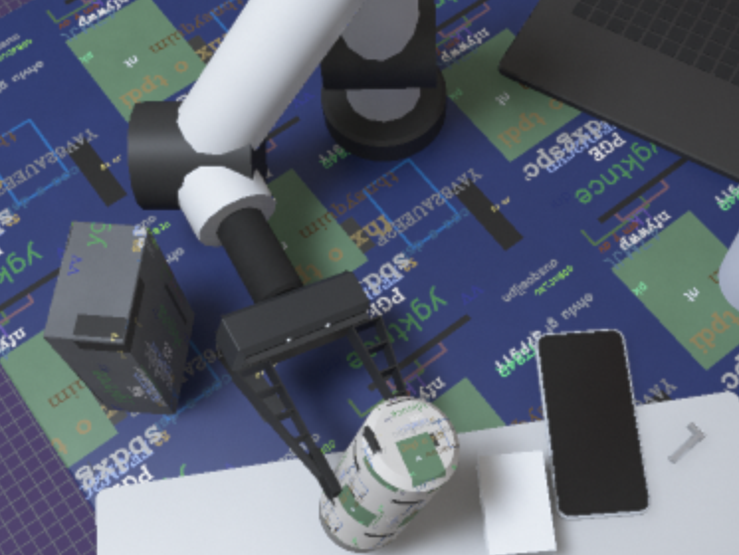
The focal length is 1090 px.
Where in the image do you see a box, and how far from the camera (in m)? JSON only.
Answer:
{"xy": [121, 318], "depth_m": 0.789}

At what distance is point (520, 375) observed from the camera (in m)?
0.935

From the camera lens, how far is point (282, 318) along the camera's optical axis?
0.834 metres

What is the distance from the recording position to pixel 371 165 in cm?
103.0

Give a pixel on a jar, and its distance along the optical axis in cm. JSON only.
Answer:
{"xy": [389, 474], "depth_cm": 72.9}

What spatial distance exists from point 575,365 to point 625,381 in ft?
0.142

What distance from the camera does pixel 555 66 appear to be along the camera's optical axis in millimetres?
1051

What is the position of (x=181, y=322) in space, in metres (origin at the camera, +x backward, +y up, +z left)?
(-0.932, -0.038, 0.160)

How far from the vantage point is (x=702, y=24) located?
106.1 cm

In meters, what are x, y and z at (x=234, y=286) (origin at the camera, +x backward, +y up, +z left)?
(-0.985, -0.008, 0.121)

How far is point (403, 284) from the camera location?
97.7 centimetres

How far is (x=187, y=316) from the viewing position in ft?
3.116

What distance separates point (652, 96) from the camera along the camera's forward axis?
1.031 meters
